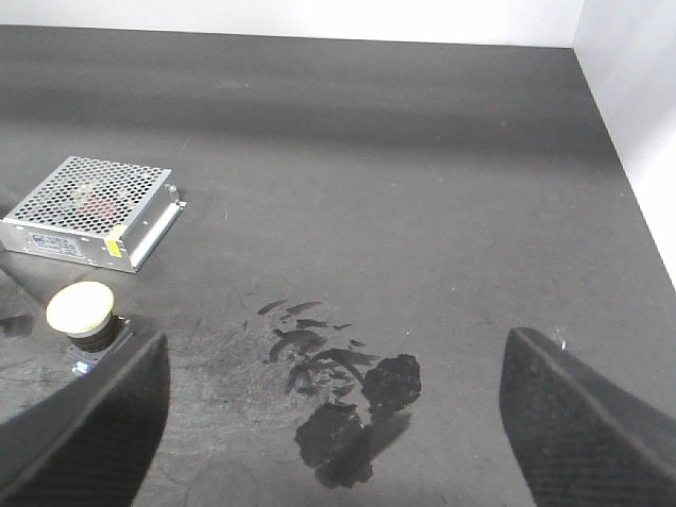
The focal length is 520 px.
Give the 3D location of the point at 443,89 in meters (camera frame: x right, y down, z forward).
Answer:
(0.136, -0.212, 0.675)

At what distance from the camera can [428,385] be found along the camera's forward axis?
14.55 inches

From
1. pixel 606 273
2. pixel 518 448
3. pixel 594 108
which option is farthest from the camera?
pixel 594 108

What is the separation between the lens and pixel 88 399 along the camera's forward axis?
87 mm

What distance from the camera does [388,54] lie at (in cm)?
75.3

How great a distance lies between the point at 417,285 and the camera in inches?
17.13

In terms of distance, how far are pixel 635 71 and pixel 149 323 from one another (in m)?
0.523

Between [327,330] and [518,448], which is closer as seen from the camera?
[518,448]

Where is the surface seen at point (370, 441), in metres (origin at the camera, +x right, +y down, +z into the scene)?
(0.021, 0.120, 0.342)

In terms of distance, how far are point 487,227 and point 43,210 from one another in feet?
1.282

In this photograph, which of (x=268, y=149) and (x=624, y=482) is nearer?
(x=624, y=482)

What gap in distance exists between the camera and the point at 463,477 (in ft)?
1.068

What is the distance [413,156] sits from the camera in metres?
0.568

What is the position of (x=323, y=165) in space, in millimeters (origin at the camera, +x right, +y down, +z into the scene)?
(-15, -95, 560)

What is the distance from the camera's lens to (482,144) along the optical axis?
1.909 ft

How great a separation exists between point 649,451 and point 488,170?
1.639 ft

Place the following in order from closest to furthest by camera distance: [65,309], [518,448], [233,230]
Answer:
[518,448] → [65,309] → [233,230]

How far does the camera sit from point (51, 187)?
1.559 feet

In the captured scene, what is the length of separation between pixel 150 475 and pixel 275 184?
0.974 feet

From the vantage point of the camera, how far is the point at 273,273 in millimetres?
448

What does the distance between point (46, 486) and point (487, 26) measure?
80.9cm

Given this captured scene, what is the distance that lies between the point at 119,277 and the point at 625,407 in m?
0.428

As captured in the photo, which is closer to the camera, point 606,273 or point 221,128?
point 606,273
